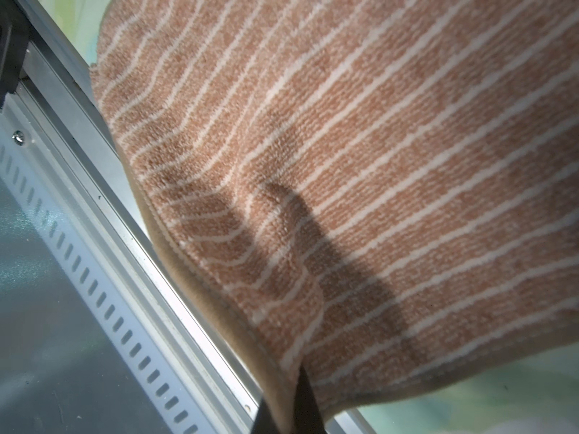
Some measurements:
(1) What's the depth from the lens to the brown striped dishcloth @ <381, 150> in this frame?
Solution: Its depth is about 88 millimeters.
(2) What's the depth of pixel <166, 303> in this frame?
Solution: Its depth is about 157 millimeters.
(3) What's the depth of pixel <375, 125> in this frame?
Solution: Its depth is about 88 millimeters.
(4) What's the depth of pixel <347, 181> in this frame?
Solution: Its depth is about 93 millimeters.
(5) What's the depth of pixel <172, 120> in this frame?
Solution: Its depth is about 118 millimeters.
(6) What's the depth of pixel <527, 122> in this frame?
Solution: Its depth is about 78 millimeters.
